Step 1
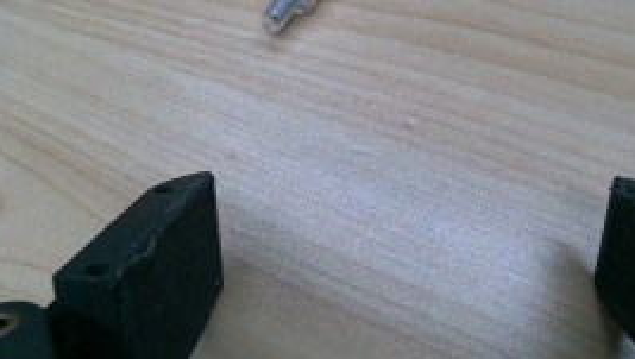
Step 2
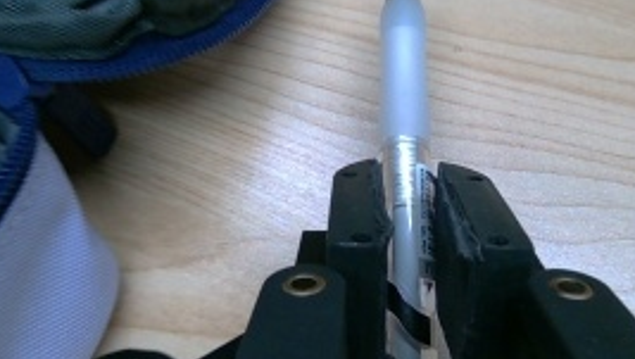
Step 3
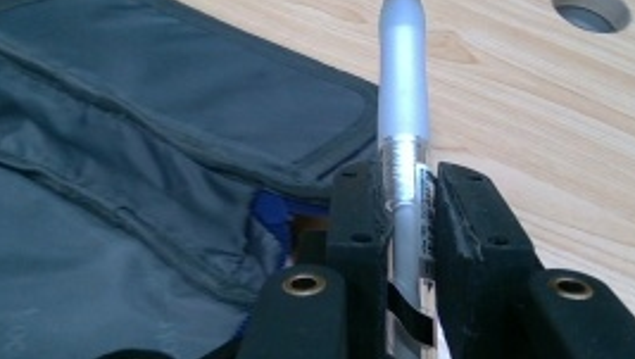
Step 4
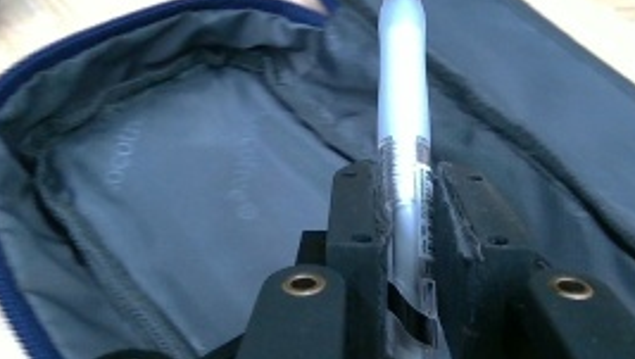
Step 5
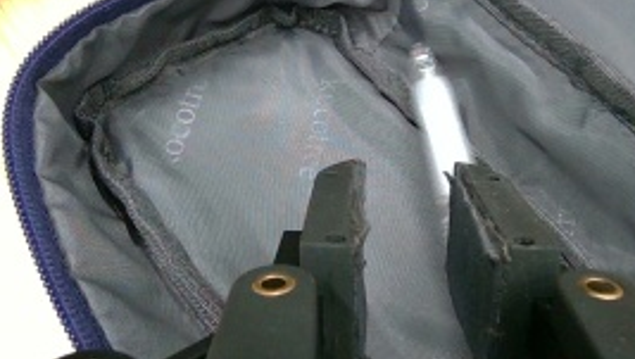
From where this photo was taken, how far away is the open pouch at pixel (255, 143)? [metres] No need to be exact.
0.16m
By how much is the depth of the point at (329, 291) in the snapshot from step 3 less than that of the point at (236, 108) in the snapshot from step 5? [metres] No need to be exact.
0.10m
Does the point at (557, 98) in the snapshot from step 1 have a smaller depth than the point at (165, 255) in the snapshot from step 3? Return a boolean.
true
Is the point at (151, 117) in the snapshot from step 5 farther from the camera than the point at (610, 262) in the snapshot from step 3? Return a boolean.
false
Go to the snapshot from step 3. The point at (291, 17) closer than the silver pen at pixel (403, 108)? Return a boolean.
false
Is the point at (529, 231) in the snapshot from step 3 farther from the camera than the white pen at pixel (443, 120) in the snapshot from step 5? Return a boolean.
true
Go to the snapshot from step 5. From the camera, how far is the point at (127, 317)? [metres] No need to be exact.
0.10m
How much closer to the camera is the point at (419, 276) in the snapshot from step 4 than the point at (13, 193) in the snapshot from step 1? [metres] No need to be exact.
0.03m
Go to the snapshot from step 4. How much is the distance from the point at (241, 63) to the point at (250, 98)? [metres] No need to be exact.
0.02m
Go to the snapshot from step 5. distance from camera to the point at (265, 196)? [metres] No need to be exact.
0.15m
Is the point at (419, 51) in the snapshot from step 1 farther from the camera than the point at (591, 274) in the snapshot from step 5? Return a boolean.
true
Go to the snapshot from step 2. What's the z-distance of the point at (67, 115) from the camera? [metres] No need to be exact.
0.12m
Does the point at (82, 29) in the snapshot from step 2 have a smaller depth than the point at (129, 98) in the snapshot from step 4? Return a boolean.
true
